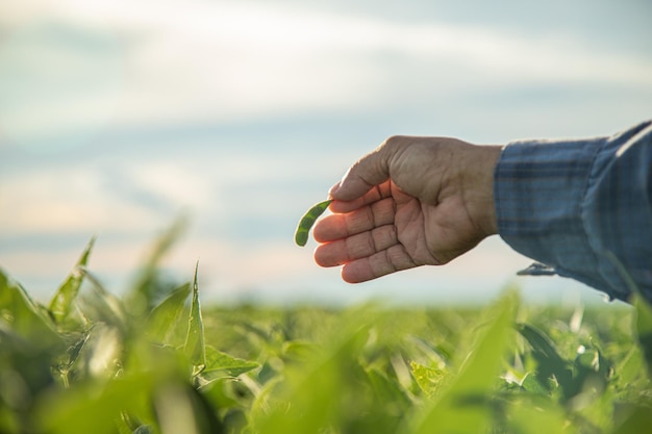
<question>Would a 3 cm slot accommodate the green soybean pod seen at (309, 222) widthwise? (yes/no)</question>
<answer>yes</answer>
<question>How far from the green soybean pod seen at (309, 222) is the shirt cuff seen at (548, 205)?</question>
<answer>about 21.1 cm</answer>
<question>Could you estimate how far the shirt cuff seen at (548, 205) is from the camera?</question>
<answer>about 81.7 cm</answer>
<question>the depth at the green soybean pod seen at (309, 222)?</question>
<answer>about 91.6 cm</answer>
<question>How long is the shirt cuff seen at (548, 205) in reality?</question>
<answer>about 10.8 cm</answer>
